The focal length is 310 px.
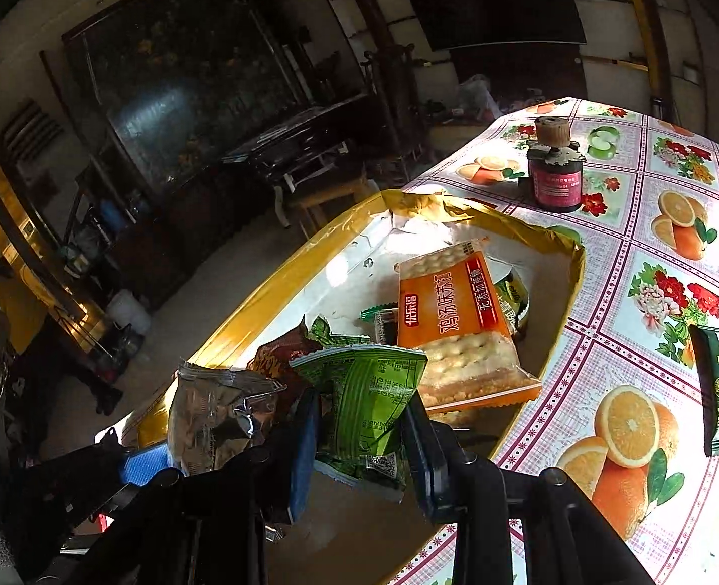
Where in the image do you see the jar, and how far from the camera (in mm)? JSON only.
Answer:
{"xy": [555, 176], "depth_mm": 230}

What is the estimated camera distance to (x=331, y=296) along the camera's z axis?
0.876 feet

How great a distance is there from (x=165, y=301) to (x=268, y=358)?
2.843 m

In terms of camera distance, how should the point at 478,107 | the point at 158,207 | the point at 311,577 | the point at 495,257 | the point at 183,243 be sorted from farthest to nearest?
the point at 183,243 → the point at 158,207 → the point at 478,107 → the point at 495,257 → the point at 311,577

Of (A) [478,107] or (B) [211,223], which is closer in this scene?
(A) [478,107]

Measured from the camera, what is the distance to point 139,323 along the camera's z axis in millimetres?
2146

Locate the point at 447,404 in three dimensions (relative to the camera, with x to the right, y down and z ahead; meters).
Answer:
(0.040, 0.050, 0.127)

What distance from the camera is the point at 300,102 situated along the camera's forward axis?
2.852 m

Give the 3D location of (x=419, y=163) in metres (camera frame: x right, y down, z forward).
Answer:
(0.324, -0.699, 1.548)

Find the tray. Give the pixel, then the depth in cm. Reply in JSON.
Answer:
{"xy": [281, 280], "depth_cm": 24.0}

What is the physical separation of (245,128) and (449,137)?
1.926 m

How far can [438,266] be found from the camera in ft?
0.621

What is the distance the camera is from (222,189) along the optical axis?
2571 millimetres

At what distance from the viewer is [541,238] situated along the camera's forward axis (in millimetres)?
193

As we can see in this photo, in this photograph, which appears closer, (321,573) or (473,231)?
(321,573)

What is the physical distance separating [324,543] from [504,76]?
2676mm

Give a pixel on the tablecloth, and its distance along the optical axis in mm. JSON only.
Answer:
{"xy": [613, 296], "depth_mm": 169}

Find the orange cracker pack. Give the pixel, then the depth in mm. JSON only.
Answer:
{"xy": [455, 321], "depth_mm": 148}

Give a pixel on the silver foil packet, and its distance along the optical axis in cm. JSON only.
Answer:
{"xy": [212, 411], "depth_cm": 13.0}

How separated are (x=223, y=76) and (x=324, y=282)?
3.173 metres

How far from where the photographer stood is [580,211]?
9.68 inches

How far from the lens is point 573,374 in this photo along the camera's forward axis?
0.147 meters
